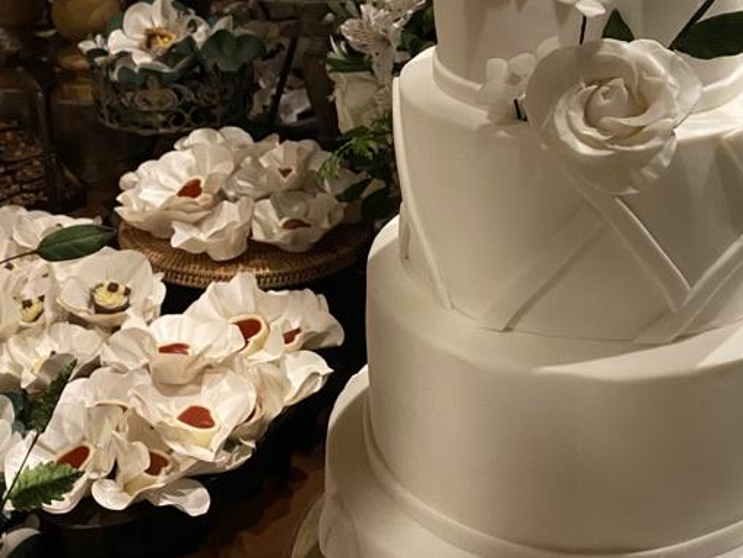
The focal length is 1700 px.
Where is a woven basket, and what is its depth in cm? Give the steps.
Position in the image: (253, 260)
Endpoints: (124, 249), (359, 257)
Apparent size = sqrt((359 - 124)**2 + (257 - 249)**2) = 235 px
Physical size ~ 20.2 cm
Depth = focal length * physical size / apparent size = 1700 * 20.2 / 235 = 146.1 cm
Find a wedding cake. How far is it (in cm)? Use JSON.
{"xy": [583, 311], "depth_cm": 97.8}
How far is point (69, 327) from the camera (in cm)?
131.3
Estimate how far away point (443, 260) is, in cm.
102.0
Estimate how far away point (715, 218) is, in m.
0.974
